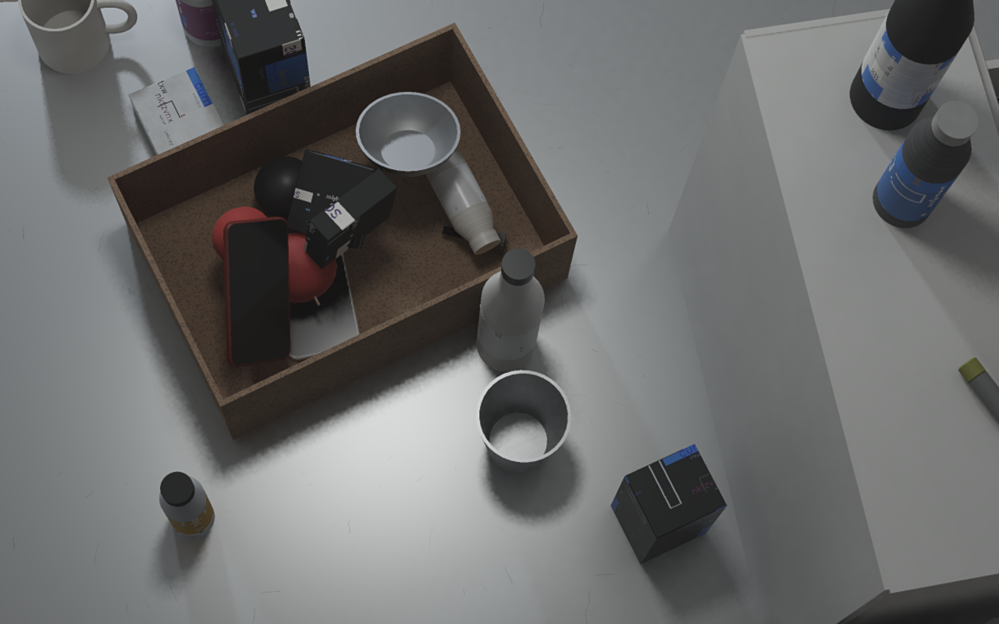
Depth estimate for the cup seen at (522, 419), please. Answer in m. Tell me briefly.
Maybe 1.75 metres.
Point (367, 322) is further than the bottle seen at (926, 165) by how much? Answer in m. Tell me briefly.
Depth difference is 0.50 metres.
Please tell me the depth of point (456, 122) as seen from the camera. Answer in m. Tell me briefly.
About 1.73 metres from the camera.
What is the depth value of the mug seen at (77, 38)? Answer in m. Tell me briefly.
I'd say 1.79 metres.
Let me know the depth of the bowl seen at (407, 133). Answer in m. Tell me briefly.
Estimated at 1.76 metres.
Which is the closer of the two, point (789, 98) or point (163, 159)? Tell me briefly.
It's point (789, 98).
Is point (958, 305) nearer to the camera than point (384, 91), or the other way round? Tell me briefly.
point (958, 305)
